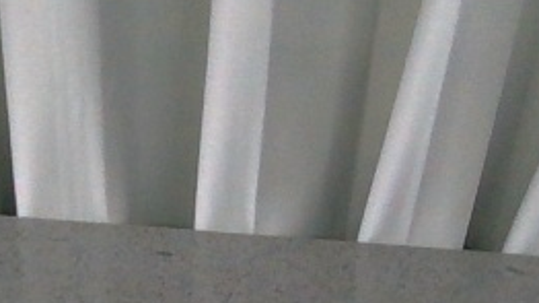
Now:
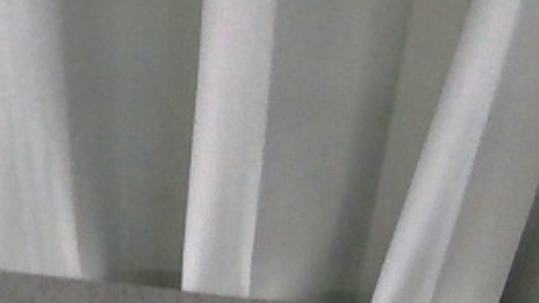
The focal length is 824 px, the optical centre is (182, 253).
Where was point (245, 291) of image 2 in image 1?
[251, 227]
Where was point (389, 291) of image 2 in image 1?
[374, 221]
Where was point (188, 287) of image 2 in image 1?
[200, 226]
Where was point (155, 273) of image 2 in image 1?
[170, 218]
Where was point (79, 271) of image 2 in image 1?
[106, 215]
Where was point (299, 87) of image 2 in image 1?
[294, 41]
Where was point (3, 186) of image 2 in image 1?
[41, 138]
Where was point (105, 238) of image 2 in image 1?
[128, 185]
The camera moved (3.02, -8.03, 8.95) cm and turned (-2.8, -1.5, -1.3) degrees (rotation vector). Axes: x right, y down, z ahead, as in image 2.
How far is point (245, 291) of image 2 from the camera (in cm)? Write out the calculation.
In image 1: (251, 227)
Lens distortion: small
With the camera's turn undone = (251, 227) rotated by (2.8, 1.5, 1.3) degrees = (274, 188)
Parallax in y = 188 - 291 = -103 px
Pixels from centre = 188 - 253 = -65 px
Depth = (focal length × move down - pixels from centre × move ahead) / parallax = (824 × (-8.03) - (-65) × 8.95) / (-103) = (-6616.72 - (-581.75)) / (-103) = -6034.97 / (-103) = 58.6 cm
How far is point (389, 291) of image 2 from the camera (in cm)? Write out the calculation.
In image 1: (374, 221)
Lens distortion: small
With the camera's turn undone = (374, 221) rotated by (2.8, 1.5, 1.3) degrees = (399, 185)
Parallax in y = 185 - 291 = -106 px
Pixels from centre = 185 - 253 = -68 px
Depth = (focal length × move down - pixels from centre × move ahead) / parallax = (824 × (-8.03) - (-68) × 8.95) / (-106) = (-6616.72 - (-608.6)) / (-106) = -6008.12 / (-106) = 56.7 cm
